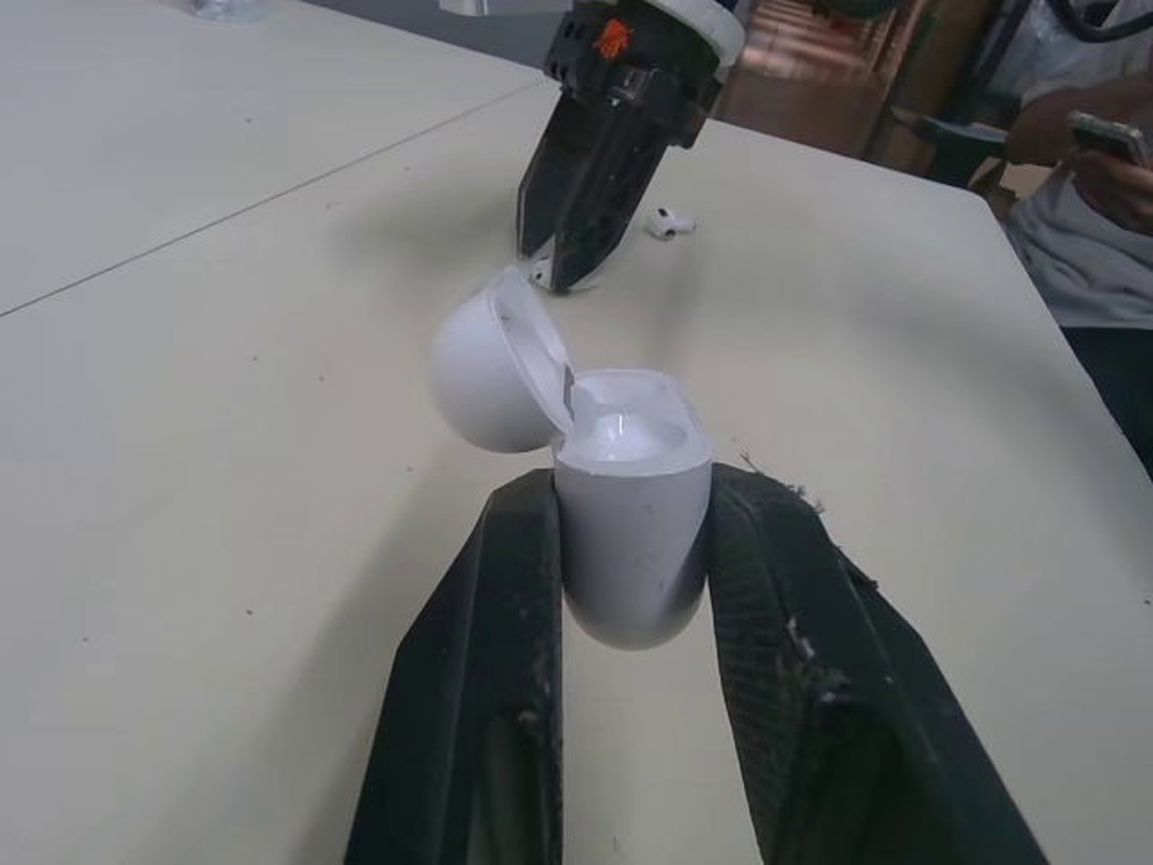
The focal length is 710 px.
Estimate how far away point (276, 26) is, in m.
0.61
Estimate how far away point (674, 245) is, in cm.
38.1
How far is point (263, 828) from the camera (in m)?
0.13
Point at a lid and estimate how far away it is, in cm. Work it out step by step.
Position in the image: (501, 377)
Edges: (461, 306), (543, 446)
Apparent size = √((543 - 461)² + (446 - 306)²) = 162 px
Real size ≈ 2.1 cm
Distance from the camera = focal length · real size / apparent size = 710 · 2.1 / 162 = 9.2 cm
